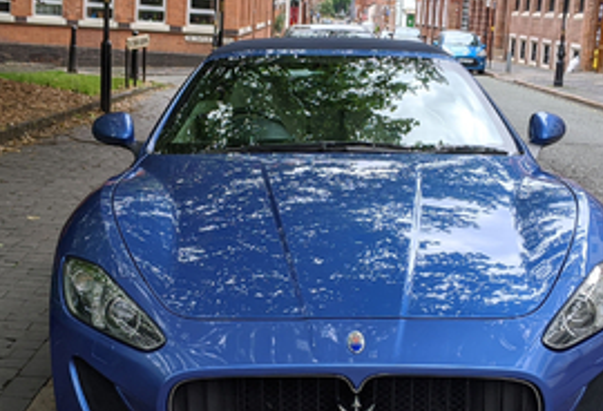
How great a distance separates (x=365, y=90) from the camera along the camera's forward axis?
14.5 feet

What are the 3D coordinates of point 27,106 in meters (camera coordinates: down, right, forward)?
(-1.44, -3.91, 13.69)

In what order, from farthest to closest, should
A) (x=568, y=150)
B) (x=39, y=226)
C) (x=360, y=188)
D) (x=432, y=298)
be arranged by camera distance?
(x=568, y=150) → (x=39, y=226) → (x=360, y=188) → (x=432, y=298)

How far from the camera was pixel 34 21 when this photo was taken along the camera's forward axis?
34.8 metres

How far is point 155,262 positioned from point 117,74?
78.6 ft

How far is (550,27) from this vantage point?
3965 centimetres

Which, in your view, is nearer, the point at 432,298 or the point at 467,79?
the point at 432,298

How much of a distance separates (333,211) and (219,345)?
790mm

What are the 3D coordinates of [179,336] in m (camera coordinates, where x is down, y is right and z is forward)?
(0.38, -0.35, 2.77)

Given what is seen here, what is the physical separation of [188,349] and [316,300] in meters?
0.40

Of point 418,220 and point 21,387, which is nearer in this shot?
point 418,220

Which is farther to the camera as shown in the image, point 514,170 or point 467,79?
point 467,79

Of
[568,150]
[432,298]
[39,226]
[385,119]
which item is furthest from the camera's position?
[568,150]

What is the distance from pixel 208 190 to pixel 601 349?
1.55 meters

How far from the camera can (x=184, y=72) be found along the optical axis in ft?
102

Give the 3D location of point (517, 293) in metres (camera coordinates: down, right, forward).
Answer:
(0.27, 0.67, 2.86)

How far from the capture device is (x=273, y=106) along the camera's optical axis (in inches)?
169

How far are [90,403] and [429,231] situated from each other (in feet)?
4.03

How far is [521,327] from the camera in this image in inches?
109

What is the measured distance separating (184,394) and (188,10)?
32.9m

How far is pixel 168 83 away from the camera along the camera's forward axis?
23.9 meters

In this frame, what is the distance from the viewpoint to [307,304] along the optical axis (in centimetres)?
281

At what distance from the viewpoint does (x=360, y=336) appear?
269cm
